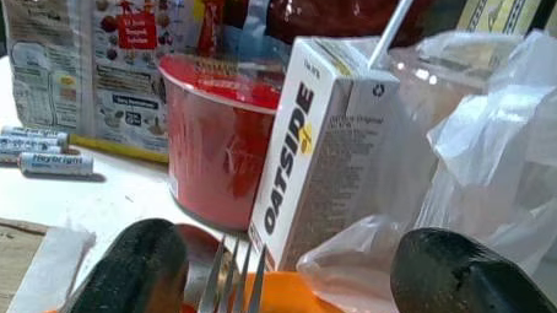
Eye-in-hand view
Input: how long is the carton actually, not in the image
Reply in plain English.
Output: The longest visible dimension of the carton is 3.8 inches.
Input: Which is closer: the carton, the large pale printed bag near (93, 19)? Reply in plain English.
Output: Out of the carton and the large pale printed bag near (93, 19), closest to the camera is the carton.
